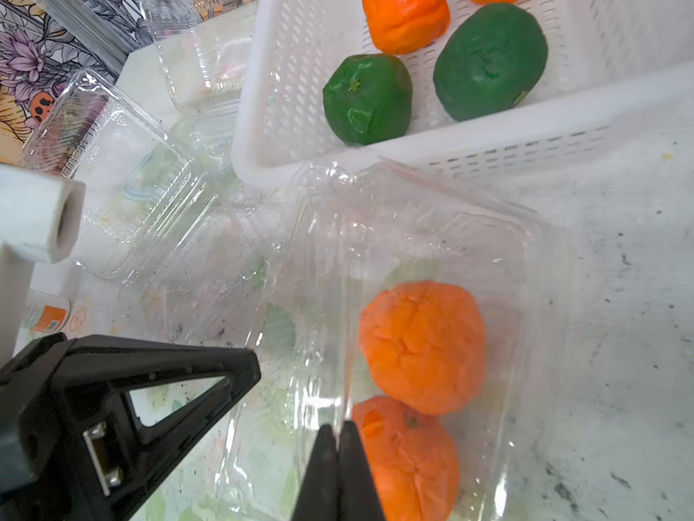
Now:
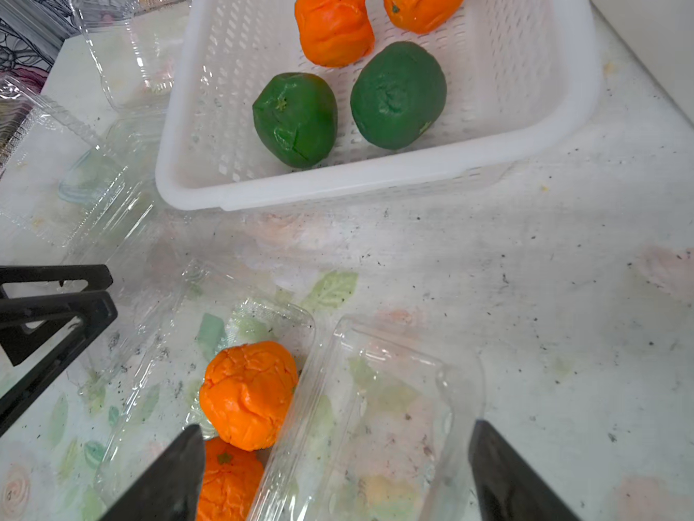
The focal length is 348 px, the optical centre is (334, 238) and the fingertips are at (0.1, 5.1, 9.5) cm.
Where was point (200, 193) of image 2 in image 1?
[273, 172]
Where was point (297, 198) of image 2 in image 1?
[379, 164]
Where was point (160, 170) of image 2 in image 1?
[236, 150]
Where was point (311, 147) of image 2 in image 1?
[385, 129]
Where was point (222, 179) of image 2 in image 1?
[294, 161]
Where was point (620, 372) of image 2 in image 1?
out of view
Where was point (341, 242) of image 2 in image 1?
[419, 225]
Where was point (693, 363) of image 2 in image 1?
out of view
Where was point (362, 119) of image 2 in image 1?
[450, 91]
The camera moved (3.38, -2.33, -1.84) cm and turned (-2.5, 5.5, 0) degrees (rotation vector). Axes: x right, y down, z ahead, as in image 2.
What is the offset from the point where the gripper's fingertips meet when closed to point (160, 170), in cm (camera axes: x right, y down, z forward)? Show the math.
Same point in image 1: (236, 150)
Lens distortion: small
With the camera's turn undone = (236, 150) rotated by (2.5, -5.5, 0) degrees = (197, 130)
Disparity in y = 130 − 170 = -40 px
Pixels from centre = 130 − 238 = -108 px
Depth = (focal length × move down − pixels from centre × move ahead) ÷ disparity = (348 × (-2.33) − (-108) × (-1.84)) ÷ (-40) = (-810.84 − 198.72) ÷ (-40) = -1009.56 ÷ (-40) = 25.2 cm
Right of the camera ≈ -12.6 cm
Down from the camera ≈ -4.6 cm
Offset = (right, down, depth) − fingertips = (-12.6, -4.6, 25.2) − (0.1, 5.1, 9.5) = (-12.7, -9.7, 15.7) cm
Is that point where the fingertips would close? no
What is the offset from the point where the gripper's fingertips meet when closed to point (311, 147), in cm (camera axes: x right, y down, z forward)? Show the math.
Same point in image 1: (385, 129)
Lens distortion: small
With the camera's turn undone = (385, 129) rotated by (2.5, -5.5, 0) degrees = (352, 113)
Disparity in x = 352 − 311 = 41 px
Pixels from centre = 352 − 334 = 18 px
Depth = (focal length × move right − pixels from centre × move ahead) ÷ disparity = (348 × 3.38 − 18 × (-1.84)) ÷ 41 = (1176.24 − (-33.12)) ÷ 41 = 1209.36 ÷ 41 = 29.5 cm
Right of the camera ≈ -2.0 cm
Down from the camera ≈ -7.2 cm
Offset = (right, down, depth) − fingertips = (-2.0, -7.2, 29.5) − (0.1, 5.1, 9.5) = (-2.1, -12.3, 20.0) cm
Is that point where the fingertips would close? no
